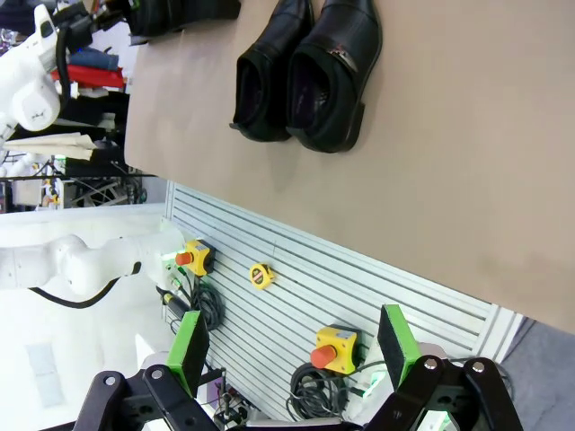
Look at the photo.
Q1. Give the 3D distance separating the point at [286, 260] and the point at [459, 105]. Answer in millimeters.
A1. Around 500 millimeters, point to point.

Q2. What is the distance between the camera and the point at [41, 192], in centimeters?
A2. Somewhere near 298.1 centimeters.

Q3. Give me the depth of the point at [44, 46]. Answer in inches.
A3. Approximately 14.9 inches.

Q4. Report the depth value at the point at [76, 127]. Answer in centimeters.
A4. Depth: 155.1 centimeters.

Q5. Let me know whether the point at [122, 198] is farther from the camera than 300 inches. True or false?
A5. False.

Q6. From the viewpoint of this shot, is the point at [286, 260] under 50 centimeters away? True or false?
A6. False.

